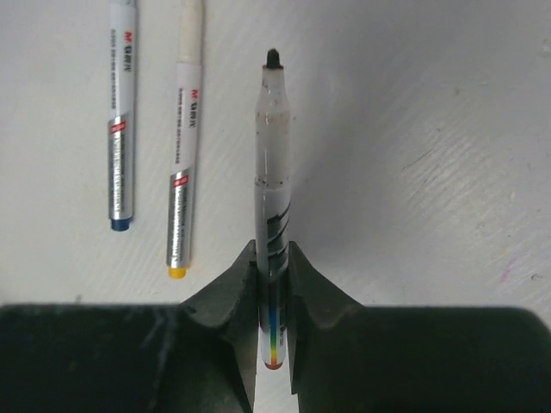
By how much, and which way, is the white pen at [188, 66] off to the side of the gripper in centimeters? Positive means right.
=> -3.3
Is the yellow cap at [175, 273] at a distance of less than 3 centimetres from the tips of the gripper fingers? Reply YES or NO.
=> NO
Guess how far the white pen at [188, 66] is from the lens. Use centimeters.
=> 13.0
